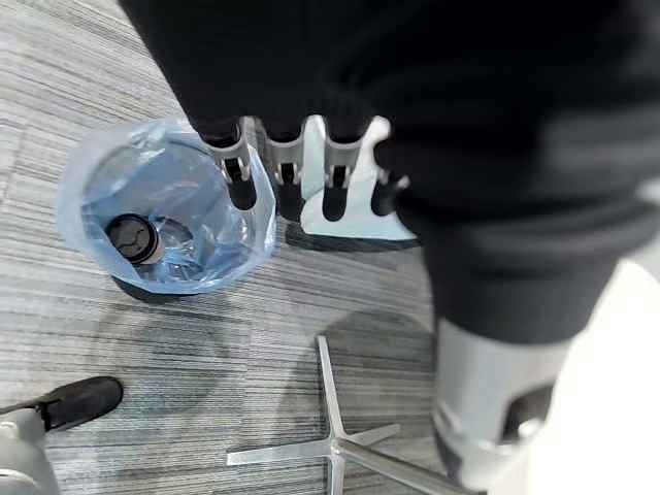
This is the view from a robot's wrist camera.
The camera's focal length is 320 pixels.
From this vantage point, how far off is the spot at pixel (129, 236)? 48.8 cm.
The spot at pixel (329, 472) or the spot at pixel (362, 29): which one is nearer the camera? The spot at pixel (362, 29).
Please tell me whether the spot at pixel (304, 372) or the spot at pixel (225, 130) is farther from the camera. The spot at pixel (304, 372).
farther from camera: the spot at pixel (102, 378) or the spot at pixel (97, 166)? The spot at pixel (102, 378).
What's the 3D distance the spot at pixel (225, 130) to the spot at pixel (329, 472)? 77.0 cm.
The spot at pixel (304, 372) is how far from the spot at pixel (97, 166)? 54.3 cm.
